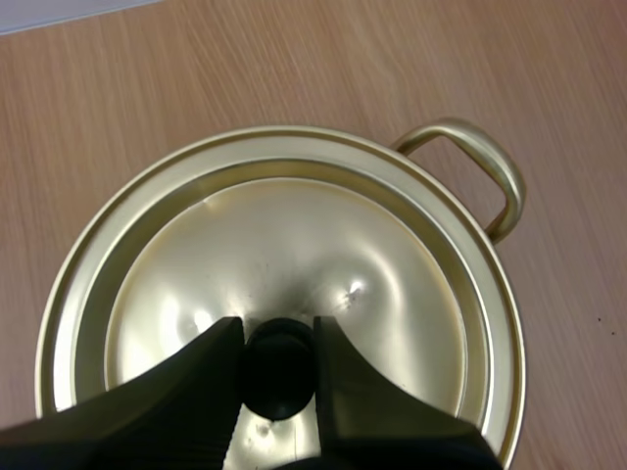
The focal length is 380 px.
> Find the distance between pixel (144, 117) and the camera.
About 8.8 inches.
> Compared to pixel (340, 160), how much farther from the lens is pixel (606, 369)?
About 2.5 inches.
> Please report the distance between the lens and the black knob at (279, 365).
About 4.5 inches.
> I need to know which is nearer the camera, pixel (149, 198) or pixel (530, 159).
Pixel (149, 198).
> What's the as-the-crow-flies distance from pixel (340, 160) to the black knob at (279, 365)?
About 3.1 inches.
